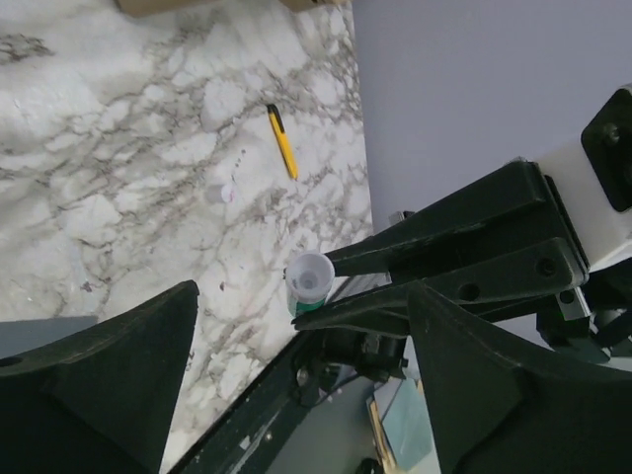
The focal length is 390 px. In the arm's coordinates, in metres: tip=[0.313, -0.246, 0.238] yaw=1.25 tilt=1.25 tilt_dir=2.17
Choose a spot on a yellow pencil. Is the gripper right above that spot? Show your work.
Yellow pencil: at (273, 113)
Spot straight below the gripper: (17, 267)
Gap right in the picture ≈ 0.278 m
Gap up in the picture ≈ 0.177 m
Picture right, in the arm's axes = (cos(yaw), sin(yaw)) = (cos(1.25), sin(1.25)) = (0.315, 0.949)
Picture up, in the arm's axes = (-sin(yaw), cos(yaw)) = (-0.949, 0.315)
Move = gap right * picture right + gap up * picture up = 0.278 * (0.315, 0.949) + 0.177 * (-0.949, 0.315) = (-0.080, 0.320) m
Goal = tip + move = (0.313, -0.246) + (-0.080, 0.320) = (0.233, 0.074) m
Distance to move = sqrt((-0.080)^2 + 0.320^2) = 0.330 m
Lined up (within 0.02 m)? 0.330 >= 0.02, so no
